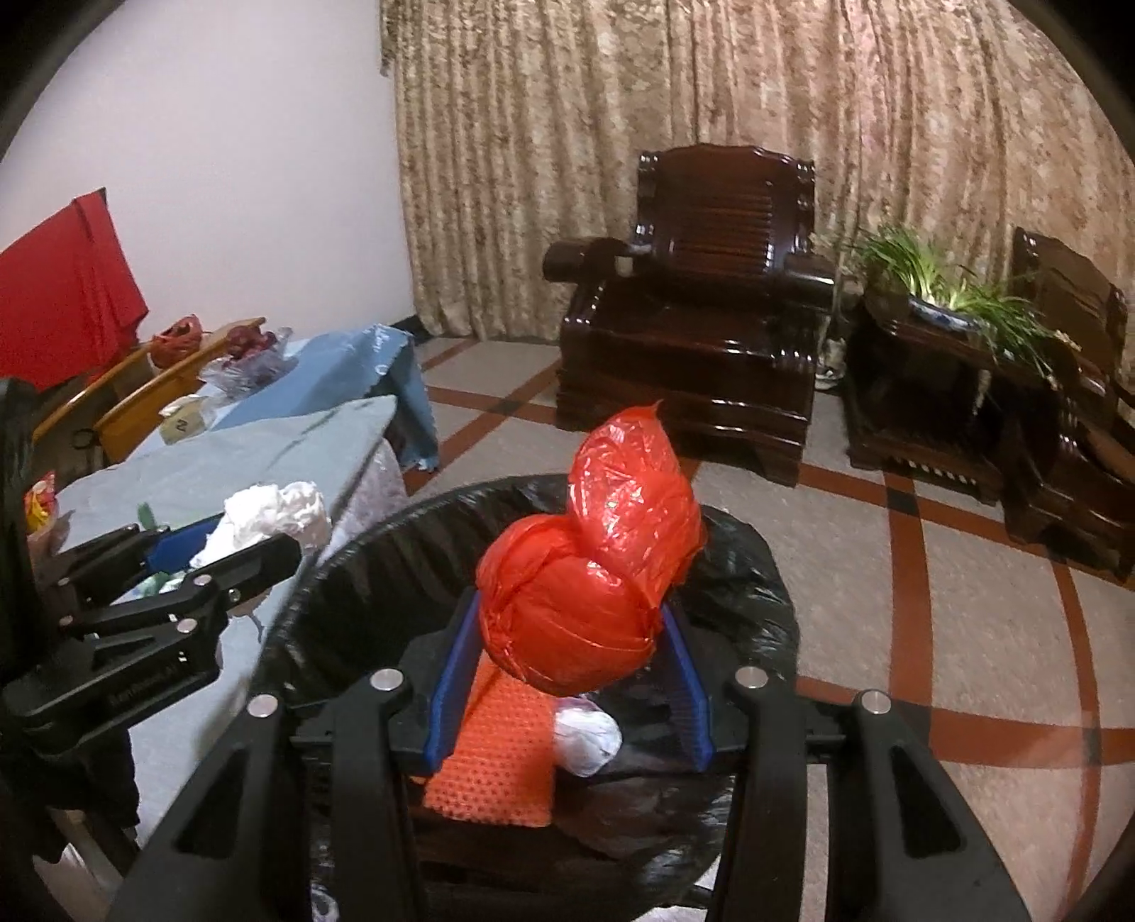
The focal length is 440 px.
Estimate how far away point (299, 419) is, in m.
0.582
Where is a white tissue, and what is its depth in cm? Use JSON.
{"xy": [589, 737], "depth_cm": 28.3}
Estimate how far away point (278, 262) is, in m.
1.596
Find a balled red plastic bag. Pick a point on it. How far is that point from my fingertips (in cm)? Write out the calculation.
Where the fingertips would meet: pixel (571, 604), depth ~ 12.9 cm
Balled red plastic bag: pixel (573, 587), depth ~ 10.0 cm
Forward = object depth - fingertip depth = 10.0 - 12.9 = -2.9 cm
Right of the fingertips ~ 0.0 cm
Down from the fingertips ~ -1.2 cm
Straight-line distance = sqrt(forward**2 + right**2 + down**2) = sqrt((-2.9)**2 + 0.0**2 + (-1.2)**2) = 3.1 cm
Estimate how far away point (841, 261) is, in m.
1.243
